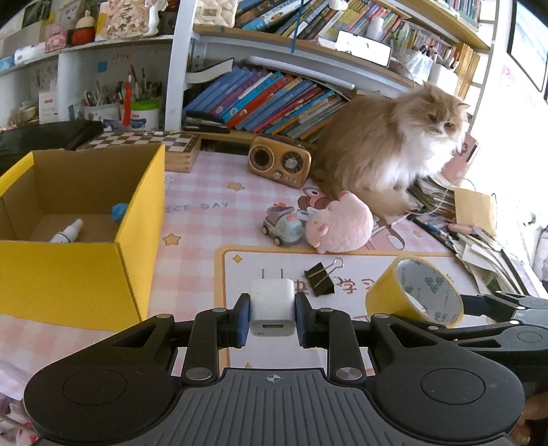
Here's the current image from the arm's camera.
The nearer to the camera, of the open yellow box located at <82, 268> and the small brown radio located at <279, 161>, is the open yellow box.
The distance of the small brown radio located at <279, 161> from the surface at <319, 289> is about 0.302 m.
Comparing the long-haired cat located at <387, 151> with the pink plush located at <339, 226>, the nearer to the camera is the pink plush.
